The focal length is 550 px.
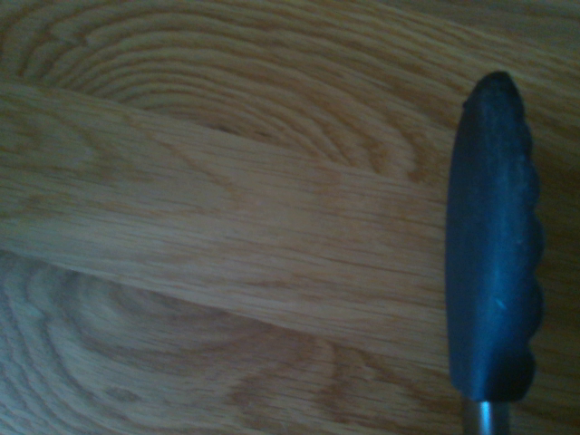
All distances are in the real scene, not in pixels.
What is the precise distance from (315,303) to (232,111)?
0.201ft

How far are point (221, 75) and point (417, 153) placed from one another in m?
0.062

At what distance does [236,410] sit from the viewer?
154 mm

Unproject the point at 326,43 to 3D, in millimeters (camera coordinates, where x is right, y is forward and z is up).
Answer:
(11, 164, 52)

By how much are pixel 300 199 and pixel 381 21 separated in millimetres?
59

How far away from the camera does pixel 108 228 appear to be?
0.158 m

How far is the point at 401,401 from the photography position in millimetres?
154

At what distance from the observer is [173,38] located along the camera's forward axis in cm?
16.4

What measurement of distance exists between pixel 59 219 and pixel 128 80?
45 mm

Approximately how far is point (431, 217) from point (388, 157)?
0.85 inches

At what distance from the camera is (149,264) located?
0.157 meters

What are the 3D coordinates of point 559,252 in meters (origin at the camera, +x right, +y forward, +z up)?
(0.077, 0.158, -0.010)

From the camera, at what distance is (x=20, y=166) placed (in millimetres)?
160

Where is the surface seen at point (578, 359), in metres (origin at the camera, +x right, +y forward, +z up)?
(0.081, 0.155, -0.039)

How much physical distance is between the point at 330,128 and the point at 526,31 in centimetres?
6.5

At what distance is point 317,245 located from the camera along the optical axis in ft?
0.518

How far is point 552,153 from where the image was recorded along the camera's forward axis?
0.161 meters

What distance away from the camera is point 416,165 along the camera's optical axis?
6.31 inches
